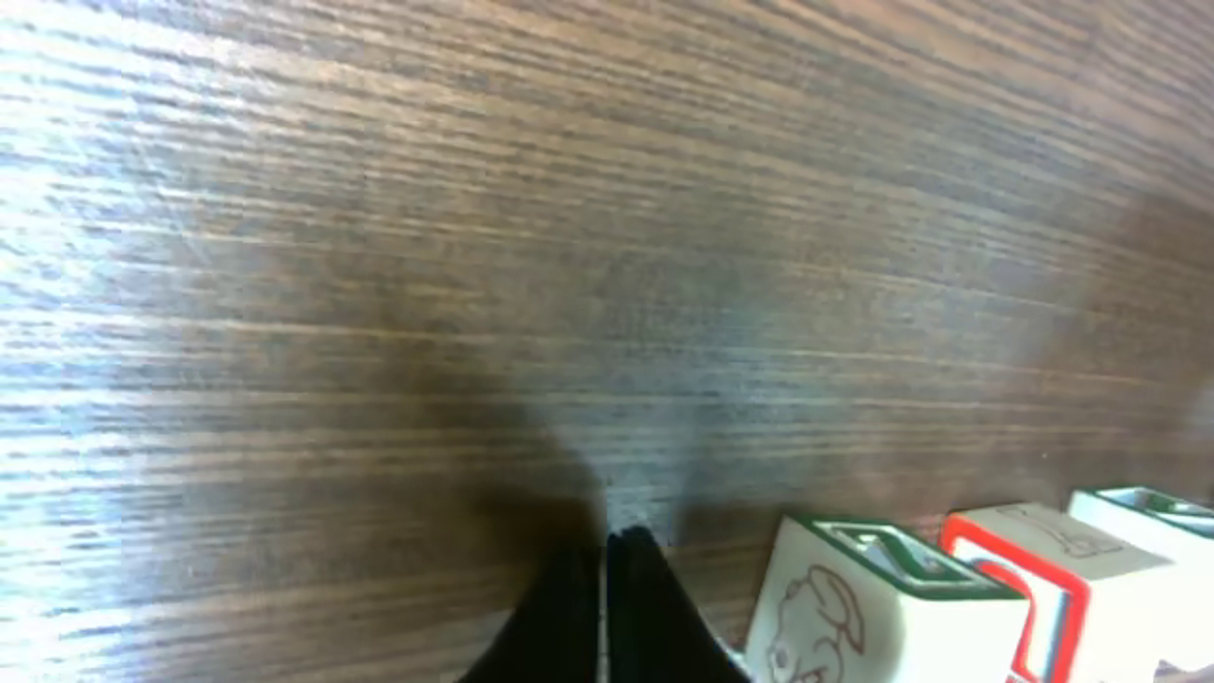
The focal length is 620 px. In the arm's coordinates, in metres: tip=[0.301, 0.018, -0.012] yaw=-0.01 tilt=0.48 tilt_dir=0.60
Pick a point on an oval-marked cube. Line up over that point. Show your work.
Oval-marked cube: pixel (1148, 518)
Spot straight below the gripper: (592, 546)
Gap right in the picture ≈ 0.133 m
Gap up in the picture ≈ -0.015 m (measured in the arm's xy plane; from this camera angle, the point appears above the landing spot)
Picture right, in the arm's axes = (cos(yaw), sin(yaw)) = (cos(-0.01), sin(-0.01)) = (1.000, -0.010)
Picture up, in the arm's axes = (-sin(yaw), cos(yaw)) = (0.010, 1.000)
Move = gap right × picture right + gap up × picture up = 0.133 × (1.000, -0.010) + (-0.015) × (0.010, 1.000) = (0.133, -0.016) m
Target = tip + move = (0.301, 0.018) + (0.133, -0.016) = (0.434, 0.002) m
Distance to move = √(0.133² + (-0.016)²) = 0.134 m
Lined up already (within 0.02 m)? 0.134 ≥ 0.02, so no
